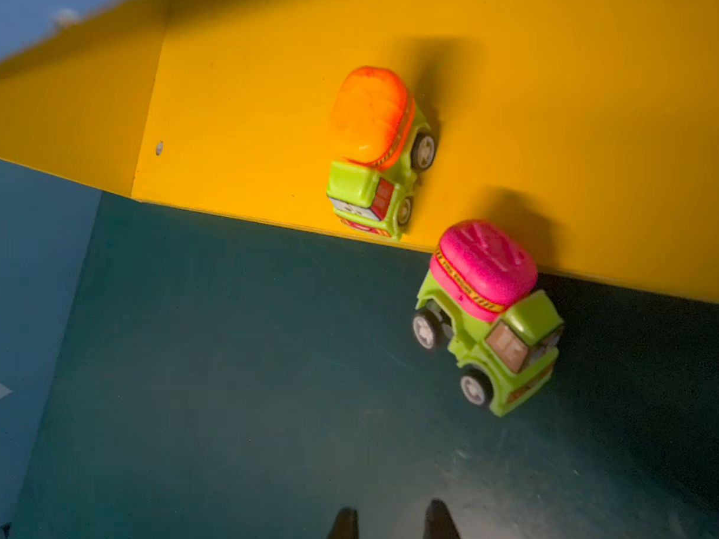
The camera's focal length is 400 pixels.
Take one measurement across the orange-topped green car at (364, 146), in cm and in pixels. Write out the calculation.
Real size ≈ 3.9 cm
Edge pixels: (330, 135), (427, 168)
Size in pixels = √((427 − 330)² + (168 − 135)²) = 102 px
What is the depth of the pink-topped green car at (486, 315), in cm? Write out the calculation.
Real size ≈ 3.4 cm
Edge pixels: (448, 348), (537, 273)
Size in pixels = √((537 − 448)² + (348 − 273)²) = 116 px
Distance from the camera = focal length × real size ÷ size in pixels = 400 × 3.4 ÷ 116 = 11.7 cm
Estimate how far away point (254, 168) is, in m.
0.22
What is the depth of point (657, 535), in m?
0.11
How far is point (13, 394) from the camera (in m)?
0.40
